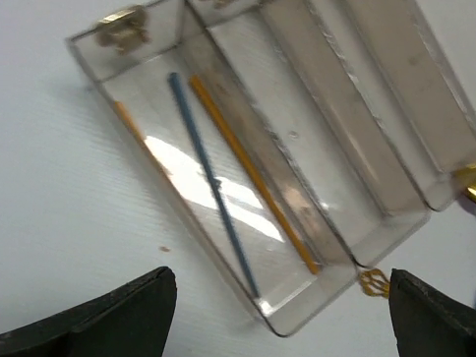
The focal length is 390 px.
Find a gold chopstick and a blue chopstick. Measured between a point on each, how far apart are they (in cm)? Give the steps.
Gold chopstick: at (198, 87), depth ≈ 30.3 cm
Blue chopstick: at (174, 78), depth ≈ 29.9 cm
Gap in the image plane ≈ 1.8 cm
Depth gap = 30.3 − 29.9 = 0.4 cm
Straight-line distance = √(gap in the image plane² + depth gap²) = √(1.8² + 0.4²) = 1.8 cm
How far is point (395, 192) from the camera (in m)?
0.340
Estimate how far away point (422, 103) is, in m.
0.361
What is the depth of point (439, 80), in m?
0.324
